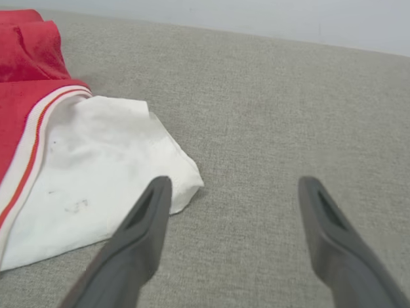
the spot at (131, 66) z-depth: 13 in
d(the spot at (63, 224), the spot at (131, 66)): 7 in
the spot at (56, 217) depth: 7 in
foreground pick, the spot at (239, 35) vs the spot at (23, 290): the spot at (23, 290)
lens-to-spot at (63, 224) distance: 7 in
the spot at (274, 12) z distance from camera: 22 in
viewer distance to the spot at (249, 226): 8 in
